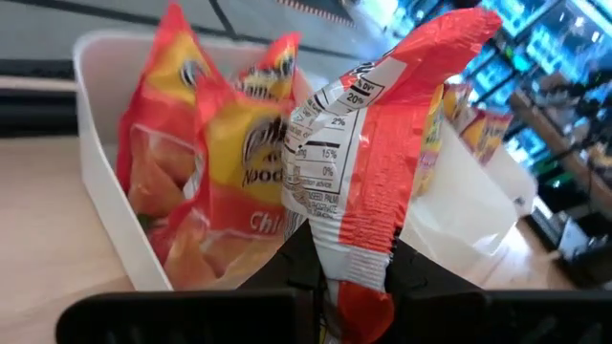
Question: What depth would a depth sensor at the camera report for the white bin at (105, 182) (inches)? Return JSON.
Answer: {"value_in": 5}

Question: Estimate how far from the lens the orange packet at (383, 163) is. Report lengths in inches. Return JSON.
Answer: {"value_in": 3}

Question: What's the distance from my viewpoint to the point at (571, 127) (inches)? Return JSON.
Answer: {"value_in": 54}

